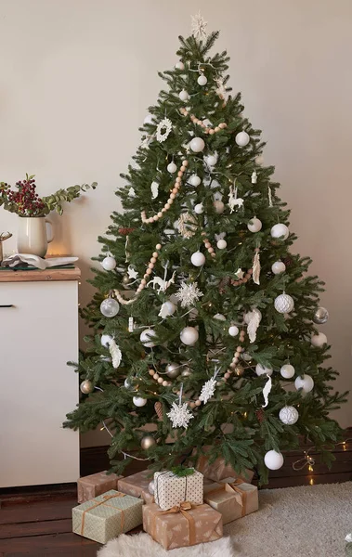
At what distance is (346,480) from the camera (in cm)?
304

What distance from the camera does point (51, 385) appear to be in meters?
2.85

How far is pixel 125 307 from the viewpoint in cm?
277

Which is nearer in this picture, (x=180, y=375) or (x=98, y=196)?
(x=180, y=375)

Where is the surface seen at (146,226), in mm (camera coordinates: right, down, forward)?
(-119, -207, 2787)

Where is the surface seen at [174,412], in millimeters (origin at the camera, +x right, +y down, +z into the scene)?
(-7, 517, 2678)

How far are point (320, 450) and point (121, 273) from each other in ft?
3.55

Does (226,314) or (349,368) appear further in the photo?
(349,368)

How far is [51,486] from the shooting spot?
290 centimetres

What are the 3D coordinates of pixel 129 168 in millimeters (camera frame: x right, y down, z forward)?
(-187, -443, 2801)

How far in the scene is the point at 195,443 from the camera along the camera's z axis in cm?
272

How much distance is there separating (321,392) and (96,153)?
148cm

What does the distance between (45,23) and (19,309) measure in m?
1.31

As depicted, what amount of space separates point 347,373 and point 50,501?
5.48 feet

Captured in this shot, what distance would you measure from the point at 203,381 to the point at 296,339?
444 mm

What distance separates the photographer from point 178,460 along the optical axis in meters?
3.06

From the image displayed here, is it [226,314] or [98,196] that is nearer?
[226,314]

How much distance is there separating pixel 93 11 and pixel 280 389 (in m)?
1.88

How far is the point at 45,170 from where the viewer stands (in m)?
3.19

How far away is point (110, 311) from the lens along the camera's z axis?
9.21 ft

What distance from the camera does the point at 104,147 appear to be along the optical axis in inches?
127
